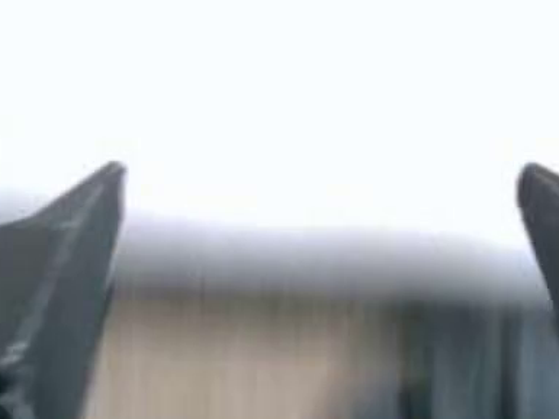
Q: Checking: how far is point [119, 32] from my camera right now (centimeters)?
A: 44.2 centimeters
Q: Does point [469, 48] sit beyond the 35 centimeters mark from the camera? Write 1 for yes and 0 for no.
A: 1
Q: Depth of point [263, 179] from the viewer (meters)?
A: 0.529 meters
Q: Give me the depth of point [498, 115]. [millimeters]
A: 526 millimeters
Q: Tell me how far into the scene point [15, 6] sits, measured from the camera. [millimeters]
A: 422 millimeters
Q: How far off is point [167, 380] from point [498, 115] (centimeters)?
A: 28.7 centimeters
